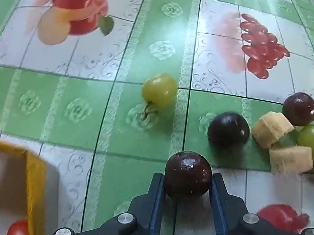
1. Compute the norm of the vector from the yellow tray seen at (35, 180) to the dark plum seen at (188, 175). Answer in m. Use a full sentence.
The vector from the yellow tray seen at (35, 180) to the dark plum seen at (188, 175) has a length of 0.085 meters.
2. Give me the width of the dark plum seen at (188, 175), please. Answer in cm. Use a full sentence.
The span of the dark plum seen at (188, 175) from edge to edge is 2.7 centimeters.
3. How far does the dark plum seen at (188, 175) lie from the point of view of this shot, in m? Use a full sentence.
The camera sees the dark plum seen at (188, 175) at a depth of 0.110 meters.
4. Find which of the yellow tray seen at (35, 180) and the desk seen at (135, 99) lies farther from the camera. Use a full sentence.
Comparing the desk seen at (135, 99) and the yellow tray seen at (35, 180), the more distant object is the desk.
